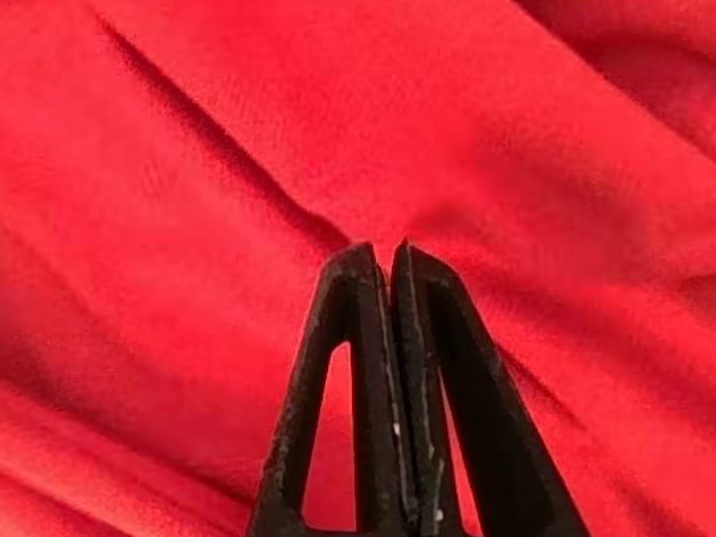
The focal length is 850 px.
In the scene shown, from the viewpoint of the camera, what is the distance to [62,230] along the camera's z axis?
0.151 m

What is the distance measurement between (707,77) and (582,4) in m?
0.020

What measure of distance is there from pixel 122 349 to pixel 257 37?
0.061m

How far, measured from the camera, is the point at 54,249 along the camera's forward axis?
0.152 meters

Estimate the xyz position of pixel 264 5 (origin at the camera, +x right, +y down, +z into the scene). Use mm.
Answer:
(-14, -39, 129)

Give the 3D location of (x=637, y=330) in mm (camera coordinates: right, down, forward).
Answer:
(40, 9, 126)

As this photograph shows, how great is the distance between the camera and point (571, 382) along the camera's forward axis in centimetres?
13.1

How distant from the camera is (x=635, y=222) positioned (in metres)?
0.119

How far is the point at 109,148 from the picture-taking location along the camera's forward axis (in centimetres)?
14.5

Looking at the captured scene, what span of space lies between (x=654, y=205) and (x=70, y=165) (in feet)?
0.313

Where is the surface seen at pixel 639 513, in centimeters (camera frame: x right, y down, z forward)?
(4.5, 3.9, 13.7)

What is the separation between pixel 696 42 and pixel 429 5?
0.120ft

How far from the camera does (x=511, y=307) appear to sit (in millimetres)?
131

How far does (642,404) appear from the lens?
128 mm

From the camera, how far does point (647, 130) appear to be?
11.7 centimetres

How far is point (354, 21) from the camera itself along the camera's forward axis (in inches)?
4.88

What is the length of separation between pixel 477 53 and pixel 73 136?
0.071 meters

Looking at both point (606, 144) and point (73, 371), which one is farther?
point (73, 371)

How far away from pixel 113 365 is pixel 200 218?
34 mm

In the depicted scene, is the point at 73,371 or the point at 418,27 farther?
the point at 73,371
